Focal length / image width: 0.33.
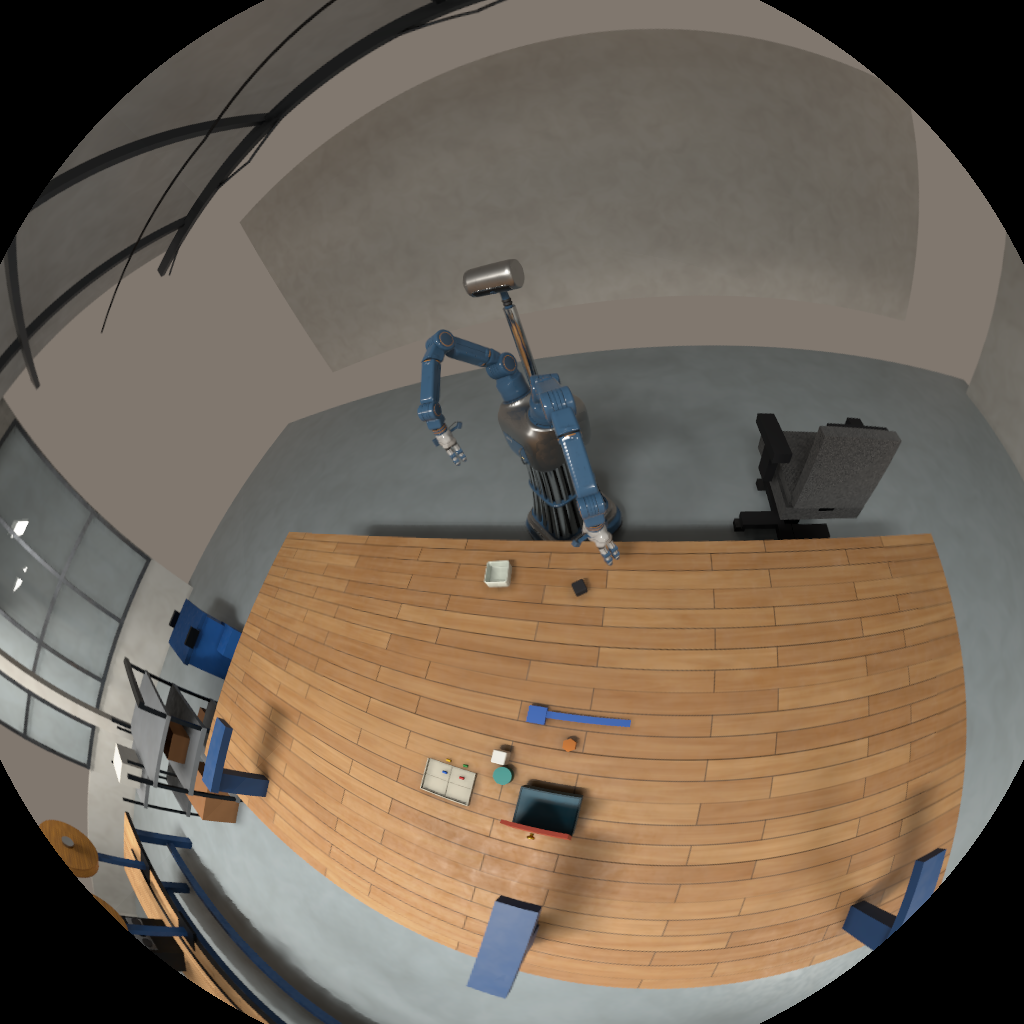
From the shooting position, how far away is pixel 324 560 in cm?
168.9

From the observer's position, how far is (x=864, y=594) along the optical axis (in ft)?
2.410

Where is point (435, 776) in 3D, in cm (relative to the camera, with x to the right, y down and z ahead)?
(-25.4, 87.8, 88.2)

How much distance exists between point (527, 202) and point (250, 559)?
607.9 centimetres

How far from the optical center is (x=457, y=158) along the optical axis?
9.673 feet

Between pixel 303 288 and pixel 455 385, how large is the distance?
463.8 cm

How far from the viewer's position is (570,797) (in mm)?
717

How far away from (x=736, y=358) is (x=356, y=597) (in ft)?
13.040

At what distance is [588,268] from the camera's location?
4.171 meters

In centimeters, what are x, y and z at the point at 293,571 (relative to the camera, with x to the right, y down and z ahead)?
(-129.5, 35.3, 172.7)

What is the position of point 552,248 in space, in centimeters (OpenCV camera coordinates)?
(60.1, -391.3, 402.0)

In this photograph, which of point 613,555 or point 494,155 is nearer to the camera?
point 613,555

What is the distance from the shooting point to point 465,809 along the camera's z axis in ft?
2.602

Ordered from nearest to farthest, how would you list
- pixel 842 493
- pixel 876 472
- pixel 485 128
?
pixel 876 472
pixel 842 493
pixel 485 128

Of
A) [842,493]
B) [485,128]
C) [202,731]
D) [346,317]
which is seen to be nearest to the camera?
[842,493]

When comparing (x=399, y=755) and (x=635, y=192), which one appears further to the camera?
(x=635, y=192)

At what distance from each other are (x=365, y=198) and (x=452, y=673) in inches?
254.45

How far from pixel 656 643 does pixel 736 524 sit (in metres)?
1.323

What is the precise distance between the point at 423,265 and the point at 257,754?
6.338 meters

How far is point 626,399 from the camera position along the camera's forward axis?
291.6cm

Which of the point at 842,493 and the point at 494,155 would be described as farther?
the point at 494,155

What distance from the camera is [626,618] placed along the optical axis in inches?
41.36

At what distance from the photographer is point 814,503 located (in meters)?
1.168
